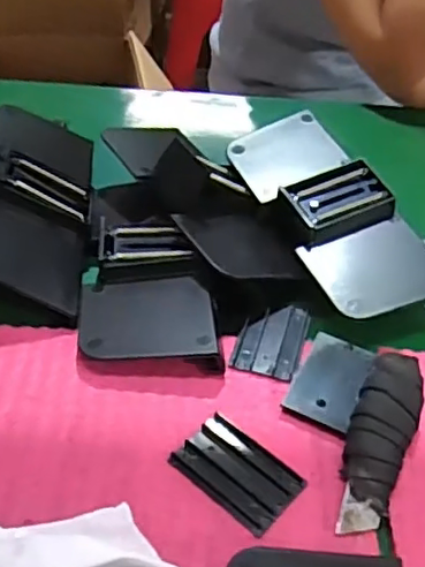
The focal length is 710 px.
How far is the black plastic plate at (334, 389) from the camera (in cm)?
36.5
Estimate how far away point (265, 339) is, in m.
0.383
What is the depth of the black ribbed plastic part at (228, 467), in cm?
32.8
